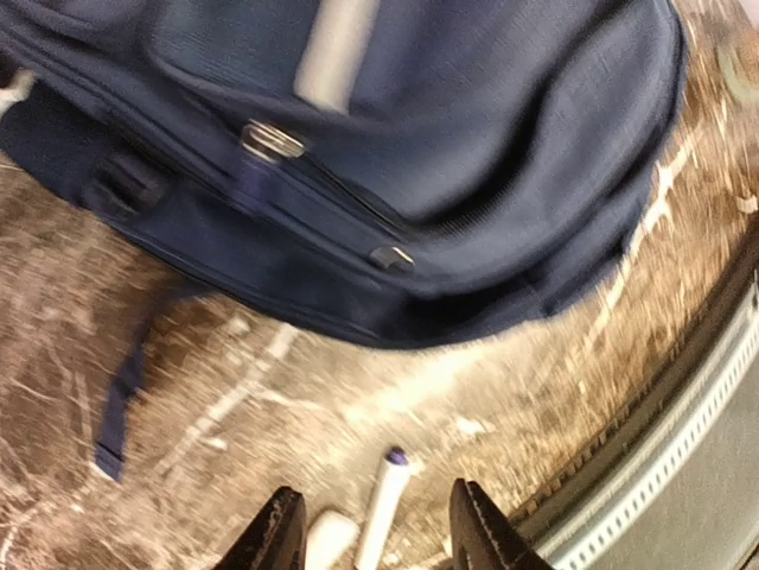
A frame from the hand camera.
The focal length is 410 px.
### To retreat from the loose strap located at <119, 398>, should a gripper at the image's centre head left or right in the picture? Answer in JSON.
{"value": "right"}

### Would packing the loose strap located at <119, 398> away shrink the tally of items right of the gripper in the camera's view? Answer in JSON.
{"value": "no"}

